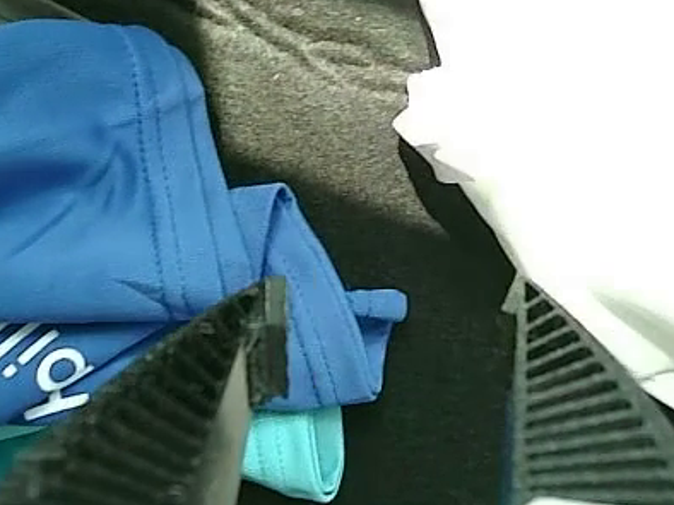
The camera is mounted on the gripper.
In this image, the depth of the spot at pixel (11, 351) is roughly 8.7 inches.
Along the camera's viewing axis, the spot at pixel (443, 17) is 9.7 inches out.
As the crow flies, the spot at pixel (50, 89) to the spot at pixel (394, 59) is 4.3 inches.
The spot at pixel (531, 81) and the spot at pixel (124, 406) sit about 7.2 inches from each other.
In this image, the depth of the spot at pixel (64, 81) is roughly 8.6 inches.
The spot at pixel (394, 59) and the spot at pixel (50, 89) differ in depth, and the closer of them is the spot at pixel (50, 89).
